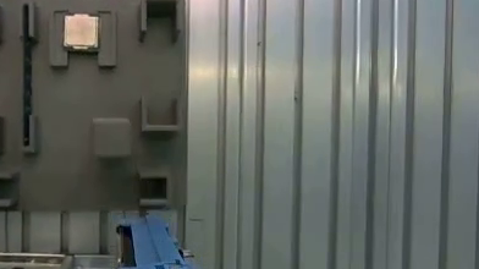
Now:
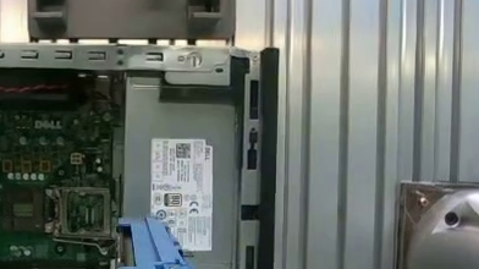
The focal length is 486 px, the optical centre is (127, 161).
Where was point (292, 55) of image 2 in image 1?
[243, 224]
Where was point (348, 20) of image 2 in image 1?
[299, 188]
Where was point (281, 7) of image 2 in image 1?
[232, 177]
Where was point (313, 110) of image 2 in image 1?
out of view
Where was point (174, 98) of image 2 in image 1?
out of view
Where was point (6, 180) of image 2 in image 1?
out of view
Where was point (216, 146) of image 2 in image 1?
out of view
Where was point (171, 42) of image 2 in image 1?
[122, 212]
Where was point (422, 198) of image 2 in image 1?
out of view
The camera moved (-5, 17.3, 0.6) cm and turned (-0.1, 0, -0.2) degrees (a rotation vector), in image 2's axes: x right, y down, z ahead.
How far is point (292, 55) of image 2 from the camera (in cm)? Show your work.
Match in image 1: (243, 224)
Lens distortion: small
Without the rotation = (243, 224) rotated by (0.1, 0, 0.2) degrees = (243, 224)
Shift in y = 224 - 55 = 169 px
Pixels from centre = 224 - 161 = 63 px
Depth = (focal length * move down - pixels from centre * move ahead) / shift = (486 * 17.3 - 63 * 0.6) / 169 = (8407.8 - 37.8) / 169 = 8370 / 169 = 49.5 cm
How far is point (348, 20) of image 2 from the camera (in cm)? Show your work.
Match in image 1: (299, 188)
Lens distortion: small
Without the rotation = (299, 188) rotated by (0.1, 0, 0.2) degrees = (299, 188)
Shift in y = 188 - 20 = 168 px
Pixels from centre = 188 - 161 = 27 px
Depth = (focal length * move down - pixels from centre * move ahead) / shift = (486 * 17.3 - 27 * 0.6) / 168 = (8407.8 - 16.2) / 168 = 8391.6 / 168 = 50.0 cm
